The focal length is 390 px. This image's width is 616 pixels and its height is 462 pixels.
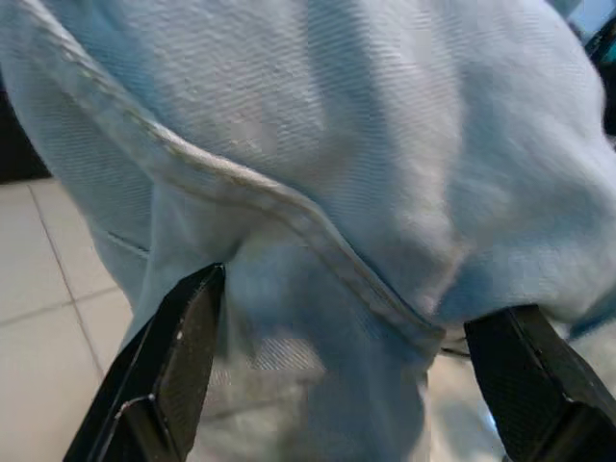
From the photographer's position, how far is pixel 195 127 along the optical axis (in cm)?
7.0

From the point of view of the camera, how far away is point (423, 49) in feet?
0.243

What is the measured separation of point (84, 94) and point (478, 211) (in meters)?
0.082

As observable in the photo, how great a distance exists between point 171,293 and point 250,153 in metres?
0.040

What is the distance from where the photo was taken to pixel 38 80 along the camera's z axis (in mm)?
76

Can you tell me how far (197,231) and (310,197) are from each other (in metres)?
0.033

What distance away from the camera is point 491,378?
0.088 meters

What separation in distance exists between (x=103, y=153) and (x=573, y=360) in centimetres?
10.8

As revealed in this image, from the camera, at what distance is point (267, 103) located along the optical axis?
0.073 meters

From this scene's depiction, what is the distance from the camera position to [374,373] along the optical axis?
4.13 inches

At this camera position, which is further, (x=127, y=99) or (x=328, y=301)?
(x=328, y=301)

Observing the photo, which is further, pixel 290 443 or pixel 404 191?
pixel 290 443

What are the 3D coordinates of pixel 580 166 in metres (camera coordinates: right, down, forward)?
(0.060, -0.013, 0.084)

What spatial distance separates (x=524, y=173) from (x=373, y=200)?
0.107 feet

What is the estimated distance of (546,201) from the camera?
0.275ft

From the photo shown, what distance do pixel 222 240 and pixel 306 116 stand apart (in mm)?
40

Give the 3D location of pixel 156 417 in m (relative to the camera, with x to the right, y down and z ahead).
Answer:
(-0.027, 0.034, 0.068)

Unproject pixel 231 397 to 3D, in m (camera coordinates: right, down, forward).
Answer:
(-0.022, 0.050, 0.112)

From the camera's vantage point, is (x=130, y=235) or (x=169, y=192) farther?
(x=130, y=235)

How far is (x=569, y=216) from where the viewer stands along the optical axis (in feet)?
0.278

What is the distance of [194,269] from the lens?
4.09 inches
